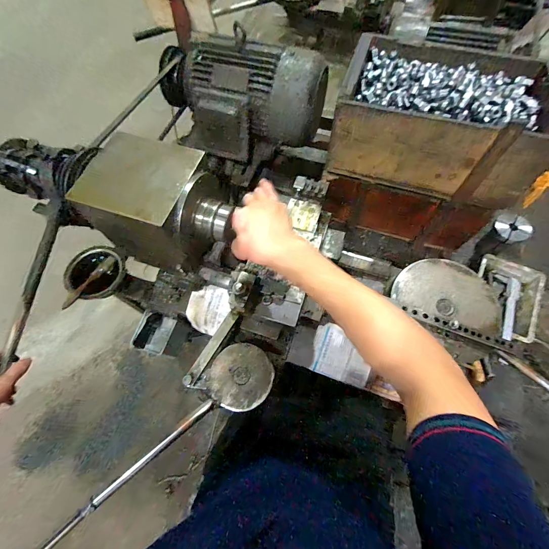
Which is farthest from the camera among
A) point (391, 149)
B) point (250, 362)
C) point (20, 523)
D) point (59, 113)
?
point (20, 523)

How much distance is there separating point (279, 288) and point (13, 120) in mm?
693

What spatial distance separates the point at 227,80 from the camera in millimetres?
617

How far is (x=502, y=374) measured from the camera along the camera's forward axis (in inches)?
25.79

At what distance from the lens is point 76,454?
1.197 m

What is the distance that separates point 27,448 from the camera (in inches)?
48.46

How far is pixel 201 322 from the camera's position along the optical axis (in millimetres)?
686

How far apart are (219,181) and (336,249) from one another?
340mm

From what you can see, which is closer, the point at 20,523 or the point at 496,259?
the point at 496,259

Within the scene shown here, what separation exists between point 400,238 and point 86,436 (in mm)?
1438

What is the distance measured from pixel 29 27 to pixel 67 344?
4.227ft

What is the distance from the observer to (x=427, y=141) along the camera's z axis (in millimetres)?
497

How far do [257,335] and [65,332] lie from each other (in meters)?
1.385

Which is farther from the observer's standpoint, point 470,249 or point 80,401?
point 80,401

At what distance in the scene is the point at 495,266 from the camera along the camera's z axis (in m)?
0.686

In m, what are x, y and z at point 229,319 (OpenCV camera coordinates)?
(-0.075, 0.075, 0.486)

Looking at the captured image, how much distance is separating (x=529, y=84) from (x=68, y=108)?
1.078 meters

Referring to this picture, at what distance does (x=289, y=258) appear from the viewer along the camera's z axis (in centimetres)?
35.9

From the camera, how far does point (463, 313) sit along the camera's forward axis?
51.6cm

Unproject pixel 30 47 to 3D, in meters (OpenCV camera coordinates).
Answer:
(-0.533, -0.495, 0.631)

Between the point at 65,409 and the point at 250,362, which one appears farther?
the point at 65,409

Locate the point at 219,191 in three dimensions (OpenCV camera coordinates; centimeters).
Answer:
(-13.7, -20.6, 71.8)

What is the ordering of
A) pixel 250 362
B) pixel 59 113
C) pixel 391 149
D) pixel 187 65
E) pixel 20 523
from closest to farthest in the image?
pixel 250 362 < pixel 391 149 < pixel 187 65 < pixel 59 113 < pixel 20 523
